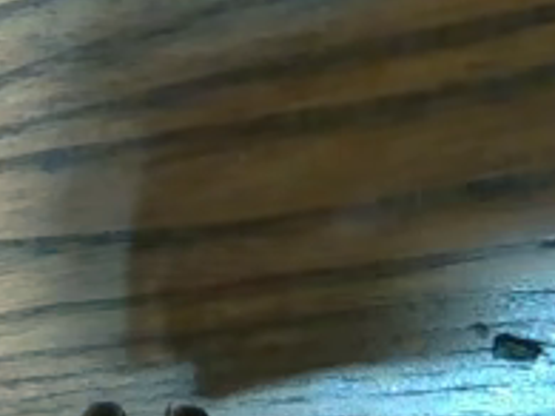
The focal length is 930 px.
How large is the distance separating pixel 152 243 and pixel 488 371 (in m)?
0.036

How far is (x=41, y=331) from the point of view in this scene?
0.107 m

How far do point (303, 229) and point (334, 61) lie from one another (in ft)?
0.059

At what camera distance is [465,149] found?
0.088 m

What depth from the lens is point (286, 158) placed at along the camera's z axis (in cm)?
9.2

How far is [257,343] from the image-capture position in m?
0.102

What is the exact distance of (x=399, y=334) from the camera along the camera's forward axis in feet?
0.324

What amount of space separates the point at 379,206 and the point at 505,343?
0.061 feet

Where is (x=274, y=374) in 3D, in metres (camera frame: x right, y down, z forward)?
(-0.001, 0.018, 0.104)

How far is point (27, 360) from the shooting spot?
10.9cm

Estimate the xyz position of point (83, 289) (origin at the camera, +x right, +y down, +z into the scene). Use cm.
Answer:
(-2.2, 0.9, 10.3)

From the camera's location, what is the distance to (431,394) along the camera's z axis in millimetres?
102

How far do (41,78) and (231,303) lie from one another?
0.031 metres

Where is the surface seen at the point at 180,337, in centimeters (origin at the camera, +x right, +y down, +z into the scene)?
(-1.1, 1.4, 10.4)

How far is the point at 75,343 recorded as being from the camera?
107 millimetres

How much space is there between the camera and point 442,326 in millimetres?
98

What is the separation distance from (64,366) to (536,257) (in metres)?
0.054
